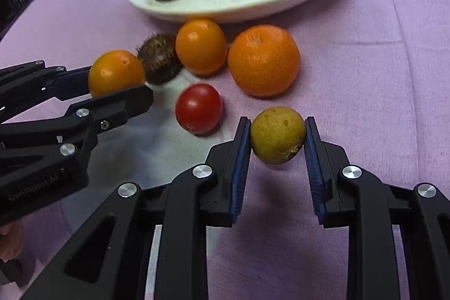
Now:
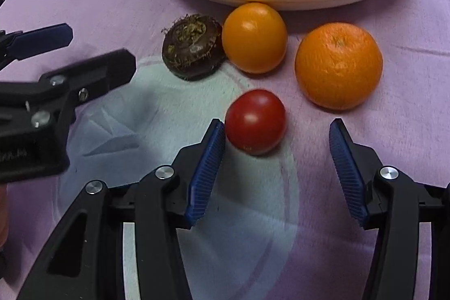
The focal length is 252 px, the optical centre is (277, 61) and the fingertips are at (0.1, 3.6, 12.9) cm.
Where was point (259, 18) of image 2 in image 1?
[200, 30]
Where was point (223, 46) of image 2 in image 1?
[177, 55]
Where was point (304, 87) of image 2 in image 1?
[235, 80]
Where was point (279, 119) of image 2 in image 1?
[216, 106]
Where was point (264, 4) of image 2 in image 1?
[206, 18]
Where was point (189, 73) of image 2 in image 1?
[155, 78]
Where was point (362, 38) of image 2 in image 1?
[275, 35]
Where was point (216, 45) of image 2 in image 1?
[173, 55]
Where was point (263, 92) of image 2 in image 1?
[203, 86]
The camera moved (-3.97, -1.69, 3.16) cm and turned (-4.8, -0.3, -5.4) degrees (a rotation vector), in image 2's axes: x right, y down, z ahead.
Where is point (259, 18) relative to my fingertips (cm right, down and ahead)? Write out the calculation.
In image 1: (200, 30)
Lens distortion: too large to triangulate
Estimated depth ≈ 13.1 cm
Right of the camera = (x - centre x) · depth / focal length = (259 - 277) · 13.1 / 252 = -0.9 cm
Down from the camera = (y - centre y) · depth / focal length = (18 - 61) · 13.1 / 252 = -2.2 cm
Offset = (right, down, depth) - fingertips = (-0.9, -2.2, 13.1) - (0.1, 3.6, 12.9) = (-1.0, -5.8, 0.2) cm
Is that point where the fingertips would close? no
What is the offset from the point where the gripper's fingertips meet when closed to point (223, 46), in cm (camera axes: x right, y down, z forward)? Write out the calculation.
In image 1: (177, 55)
Lens distortion: too large to triangulate
Estimated depth ≈ 13.7 cm
Right of the camera = (x - centre x) · depth / focal length = (223 - 277) · 13.7 / 252 = -2.9 cm
Down from the camera = (y - centre y) · depth / focal length = (46 - 61) · 13.7 / 252 = -0.8 cm
Offset = (right, down, depth) - fingertips = (-2.9, -0.8, 13.7) - (0.1, 3.6, 12.9) = (-3.0, -4.4, 0.8) cm
Is that point where the fingertips would close? no
